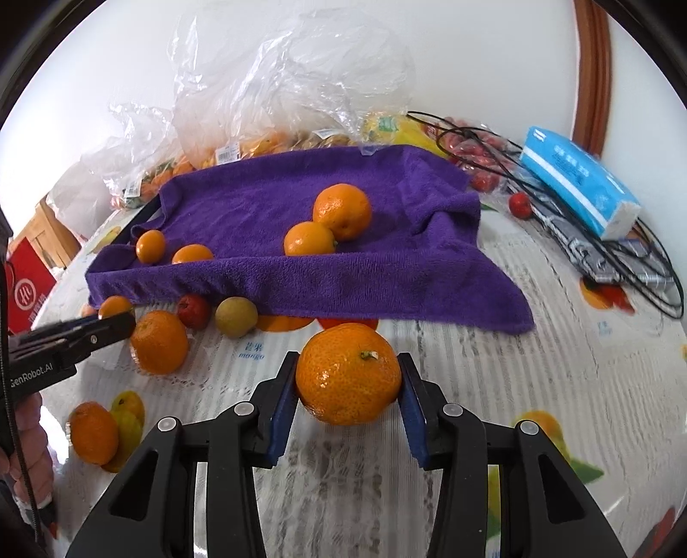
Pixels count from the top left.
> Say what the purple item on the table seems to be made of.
Soft towel-like fabric
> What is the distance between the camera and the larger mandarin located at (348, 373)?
About 3.5 inches.
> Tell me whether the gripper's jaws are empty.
No, they hold a fruit.
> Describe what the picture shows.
A black gripper holds an orange citrus fruit above a table with a fruit-patterned cloth, where more fruit, a purple towel, clear plastic bags and black cables can be seen.
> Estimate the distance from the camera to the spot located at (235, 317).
About 5.7 inches.
